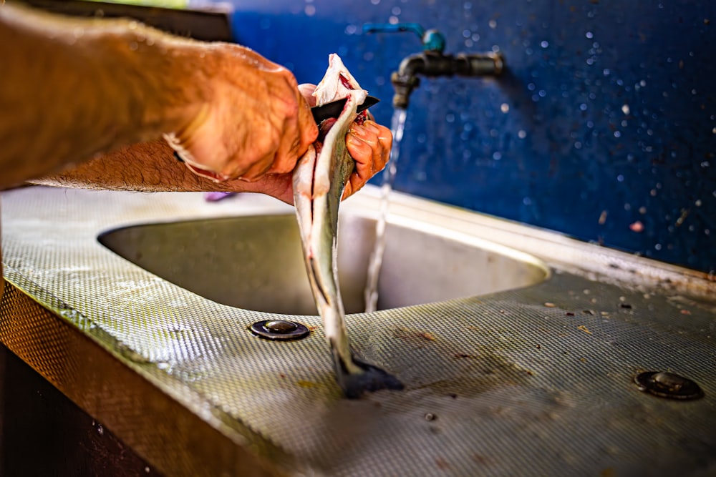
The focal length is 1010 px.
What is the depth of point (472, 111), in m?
1.396
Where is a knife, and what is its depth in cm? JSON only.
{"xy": [339, 108], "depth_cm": 94.2}
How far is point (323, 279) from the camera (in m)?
0.832
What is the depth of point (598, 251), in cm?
123.3
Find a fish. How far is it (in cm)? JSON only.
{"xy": [323, 225], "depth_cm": 85.5}
